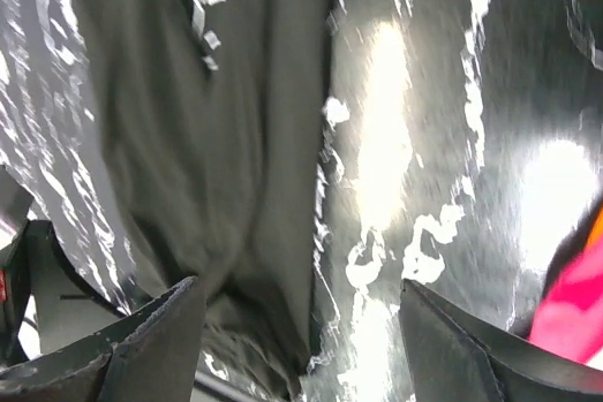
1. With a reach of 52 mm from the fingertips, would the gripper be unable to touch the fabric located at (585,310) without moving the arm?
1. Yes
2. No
1.
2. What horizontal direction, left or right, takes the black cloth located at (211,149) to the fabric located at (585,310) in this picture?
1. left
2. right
2.
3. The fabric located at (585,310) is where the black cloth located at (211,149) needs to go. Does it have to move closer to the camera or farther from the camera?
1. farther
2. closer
2.
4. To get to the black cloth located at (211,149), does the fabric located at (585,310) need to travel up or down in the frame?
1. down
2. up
2.
